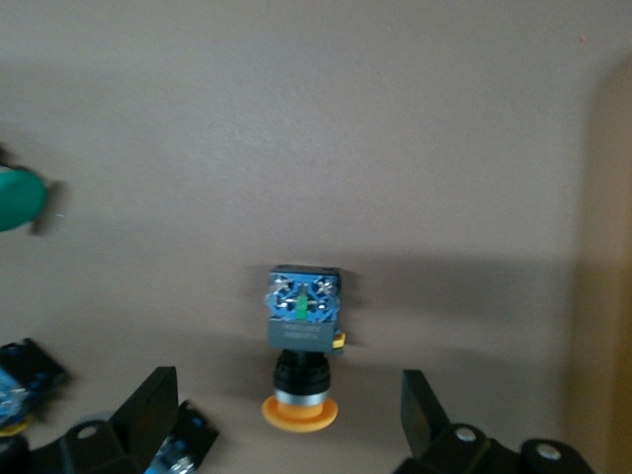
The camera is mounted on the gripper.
Before approaching the yellow button at (300, 341), the arm must first move 0.002 m to the right and 0.007 m up.
To be level with the yellow button at (300, 341), the gripper must still advance 0.023 m.
